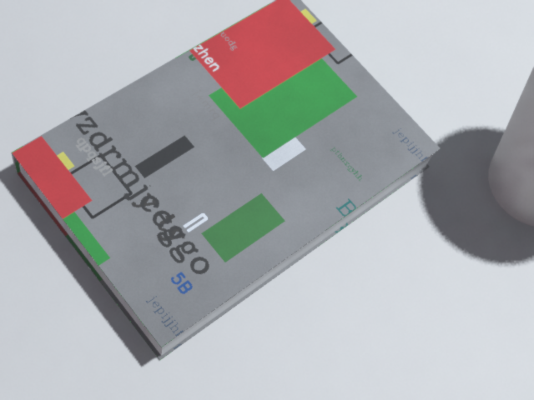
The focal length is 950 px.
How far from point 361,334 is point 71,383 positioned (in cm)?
15.7

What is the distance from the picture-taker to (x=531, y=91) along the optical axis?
485mm

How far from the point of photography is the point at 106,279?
19.88 inches

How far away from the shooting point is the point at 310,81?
1.836 feet

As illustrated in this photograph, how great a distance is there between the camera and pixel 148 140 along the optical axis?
52.8cm

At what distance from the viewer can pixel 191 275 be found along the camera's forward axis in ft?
1.626

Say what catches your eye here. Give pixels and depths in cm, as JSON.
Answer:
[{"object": "book", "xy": [223, 169], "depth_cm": 52.6}]

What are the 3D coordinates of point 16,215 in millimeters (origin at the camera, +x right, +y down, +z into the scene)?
(-139, 9, 523)

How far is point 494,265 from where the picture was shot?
0.548 metres

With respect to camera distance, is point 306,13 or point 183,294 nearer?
point 183,294

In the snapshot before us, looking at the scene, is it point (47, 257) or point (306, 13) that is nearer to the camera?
point (47, 257)

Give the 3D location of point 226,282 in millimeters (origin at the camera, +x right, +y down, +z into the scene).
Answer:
(-21, 43, 497)

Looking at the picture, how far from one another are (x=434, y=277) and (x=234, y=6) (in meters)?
0.215

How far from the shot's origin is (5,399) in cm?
47.8

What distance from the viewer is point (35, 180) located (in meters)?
0.508

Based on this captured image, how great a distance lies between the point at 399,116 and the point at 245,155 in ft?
0.316

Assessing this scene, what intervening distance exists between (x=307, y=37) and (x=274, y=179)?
100 mm

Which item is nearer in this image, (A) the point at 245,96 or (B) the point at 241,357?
(B) the point at 241,357
